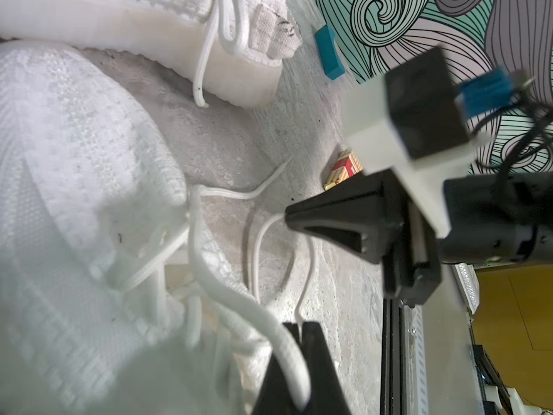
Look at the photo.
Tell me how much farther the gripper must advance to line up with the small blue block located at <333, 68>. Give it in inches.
15.5 inches
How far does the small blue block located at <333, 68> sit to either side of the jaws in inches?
Right by 2.2 inches
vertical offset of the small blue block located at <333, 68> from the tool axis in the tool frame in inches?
Up by 2.4 inches
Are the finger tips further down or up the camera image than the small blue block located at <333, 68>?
Down
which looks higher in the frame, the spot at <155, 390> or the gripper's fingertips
The gripper's fingertips
